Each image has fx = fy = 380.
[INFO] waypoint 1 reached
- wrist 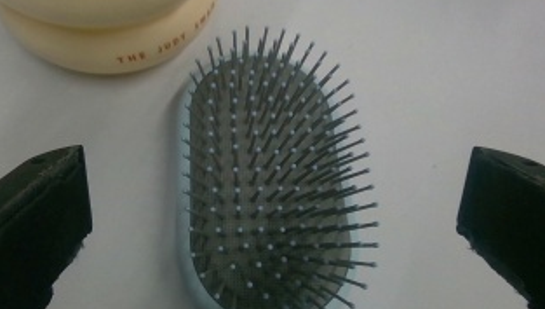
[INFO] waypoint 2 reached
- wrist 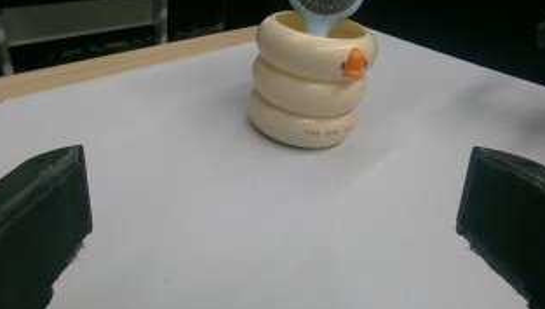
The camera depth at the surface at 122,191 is 254 mm.
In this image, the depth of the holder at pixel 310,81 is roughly 301 mm.
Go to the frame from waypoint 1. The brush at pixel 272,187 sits 142 mm from the camera.
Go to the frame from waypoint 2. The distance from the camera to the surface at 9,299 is 57 mm.
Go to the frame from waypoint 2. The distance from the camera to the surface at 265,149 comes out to 331 mm.
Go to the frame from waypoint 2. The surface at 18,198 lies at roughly 60 mm from the camera.
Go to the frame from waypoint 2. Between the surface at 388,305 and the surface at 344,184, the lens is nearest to the surface at 388,305.
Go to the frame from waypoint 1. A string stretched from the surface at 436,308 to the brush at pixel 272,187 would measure 90 mm.
